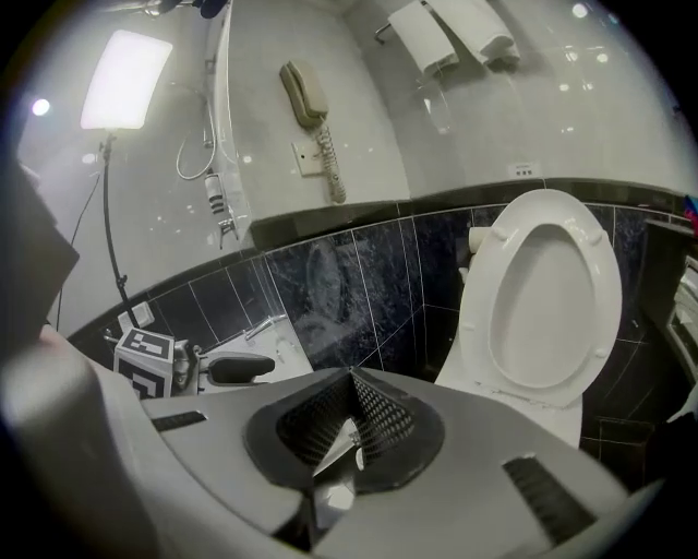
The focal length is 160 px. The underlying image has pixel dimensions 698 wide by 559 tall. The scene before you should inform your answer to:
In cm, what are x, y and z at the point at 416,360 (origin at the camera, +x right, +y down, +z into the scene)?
(33.6, 39.7, 76.4)

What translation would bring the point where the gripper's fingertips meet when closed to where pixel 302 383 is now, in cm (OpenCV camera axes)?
(-1.9, 0.3, -2.5)

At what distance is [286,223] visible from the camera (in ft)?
1.040

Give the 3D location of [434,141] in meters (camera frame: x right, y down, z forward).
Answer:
(0.287, -0.482, 0.423)

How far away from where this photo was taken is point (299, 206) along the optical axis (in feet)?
1.082

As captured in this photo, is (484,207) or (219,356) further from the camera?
(484,207)

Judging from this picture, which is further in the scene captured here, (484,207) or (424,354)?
(424,354)

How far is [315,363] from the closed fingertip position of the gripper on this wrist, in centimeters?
33.3

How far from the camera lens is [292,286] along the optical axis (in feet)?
1.117

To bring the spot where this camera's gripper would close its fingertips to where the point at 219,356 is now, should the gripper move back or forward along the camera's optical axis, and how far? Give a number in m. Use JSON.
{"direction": "forward", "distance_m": 0.096}

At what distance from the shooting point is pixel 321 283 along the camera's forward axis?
38.4cm

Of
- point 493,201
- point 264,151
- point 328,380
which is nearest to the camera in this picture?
point 328,380

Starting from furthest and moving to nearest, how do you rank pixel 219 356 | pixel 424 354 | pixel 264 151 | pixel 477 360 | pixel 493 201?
1. pixel 424 354
2. pixel 493 201
3. pixel 477 360
4. pixel 264 151
5. pixel 219 356

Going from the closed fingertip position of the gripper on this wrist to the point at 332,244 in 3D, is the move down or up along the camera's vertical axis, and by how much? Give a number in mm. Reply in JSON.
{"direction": "up", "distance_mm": 147}

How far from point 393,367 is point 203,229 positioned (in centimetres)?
118.9

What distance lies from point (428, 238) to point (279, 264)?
0.551 m

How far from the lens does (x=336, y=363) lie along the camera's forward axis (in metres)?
0.436

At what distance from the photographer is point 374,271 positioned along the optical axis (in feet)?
1.630

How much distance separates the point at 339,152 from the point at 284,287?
38.0cm

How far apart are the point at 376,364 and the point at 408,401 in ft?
1.805

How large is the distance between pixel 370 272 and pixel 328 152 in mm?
329

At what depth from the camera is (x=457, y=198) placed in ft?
1.513

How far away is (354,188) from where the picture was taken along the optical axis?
419 mm

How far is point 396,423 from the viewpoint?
60 millimetres

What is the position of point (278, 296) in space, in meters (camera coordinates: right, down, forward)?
(-0.148, 0.028, 0.325)

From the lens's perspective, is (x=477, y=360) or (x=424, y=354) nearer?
(x=477, y=360)

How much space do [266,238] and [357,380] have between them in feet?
0.987
